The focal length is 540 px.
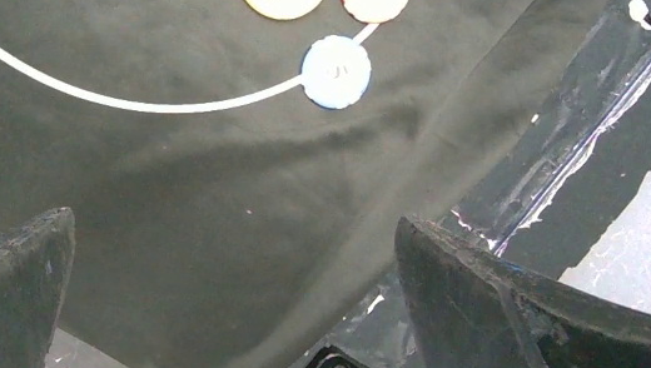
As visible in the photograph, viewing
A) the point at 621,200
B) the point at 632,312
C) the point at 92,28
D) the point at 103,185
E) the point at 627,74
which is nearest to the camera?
the point at 632,312

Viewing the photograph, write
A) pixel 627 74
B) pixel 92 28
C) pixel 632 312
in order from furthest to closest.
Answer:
pixel 627 74 > pixel 92 28 > pixel 632 312

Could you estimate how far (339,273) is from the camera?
0.336m

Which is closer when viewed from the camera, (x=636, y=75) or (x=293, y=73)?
(x=293, y=73)

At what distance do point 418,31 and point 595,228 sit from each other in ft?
0.604

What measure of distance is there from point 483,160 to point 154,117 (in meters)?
0.199

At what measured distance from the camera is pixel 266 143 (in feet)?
0.984

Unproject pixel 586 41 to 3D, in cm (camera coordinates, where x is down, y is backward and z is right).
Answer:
(-8.6, -34.9, 15.5)

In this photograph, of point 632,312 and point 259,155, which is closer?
point 632,312

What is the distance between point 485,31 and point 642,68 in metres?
0.114

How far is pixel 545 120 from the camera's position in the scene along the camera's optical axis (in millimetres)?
354

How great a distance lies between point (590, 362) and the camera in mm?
75

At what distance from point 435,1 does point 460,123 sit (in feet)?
0.238

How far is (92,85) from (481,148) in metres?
0.229

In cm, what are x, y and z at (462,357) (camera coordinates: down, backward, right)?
(3.4, -11.3, 2.6)

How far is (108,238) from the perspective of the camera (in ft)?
0.934

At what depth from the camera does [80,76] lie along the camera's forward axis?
25.9cm

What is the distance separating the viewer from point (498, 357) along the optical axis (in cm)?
9.8

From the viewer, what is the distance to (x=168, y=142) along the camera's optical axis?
0.925 feet

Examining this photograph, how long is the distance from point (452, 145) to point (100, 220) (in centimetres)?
20.9

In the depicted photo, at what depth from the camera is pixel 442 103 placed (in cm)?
32.7

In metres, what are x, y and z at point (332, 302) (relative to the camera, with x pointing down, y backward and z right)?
(0.072, -0.340, 0.003)

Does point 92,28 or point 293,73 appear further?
point 293,73
